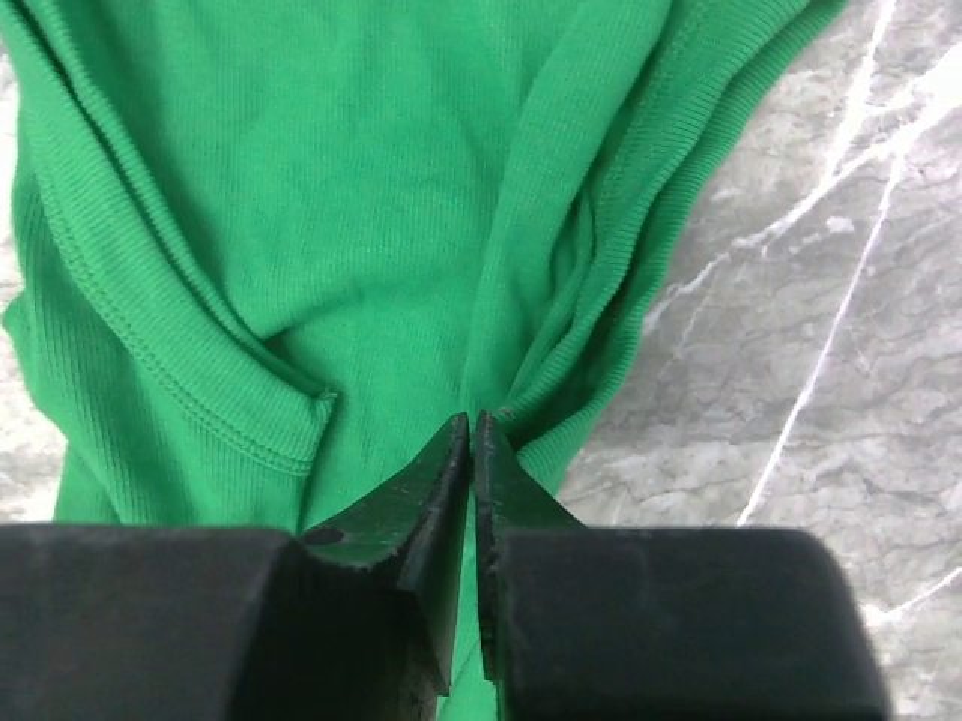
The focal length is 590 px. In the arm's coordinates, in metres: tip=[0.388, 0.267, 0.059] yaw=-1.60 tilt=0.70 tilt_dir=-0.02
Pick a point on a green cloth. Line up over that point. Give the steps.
Green cloth: pixel (319, 229)
Spot straight below the gripper: (476, 397)
Error right in the image ≈ -0.047 m
Error up in the image ≈ 0.051 m
Image right, in the arm's axes = (cos(yaw), sin(yaw)) = (cos(-1.60), sin(-1.60)) = (-0.029, -1.000)
Image up, in the arm's axes = (-sin(yaw), cos(yaw)) = (1.000, -0.029)
Move = error right × image right + error up × image up = -0.047 × (-0.029, -1.000) + 0.051 × (1.000, -0.029) = (0.052, 0.046) m
Target = tip + move = (0.388, 0.267) + (0.052, 0.046) = (0.440, 0.313) m
Distance to move = √(0.052² + 0.046²) = 0.069 m
Lined up before moving (within 0.02 m)? 0.069 ≥ 0.02, so no
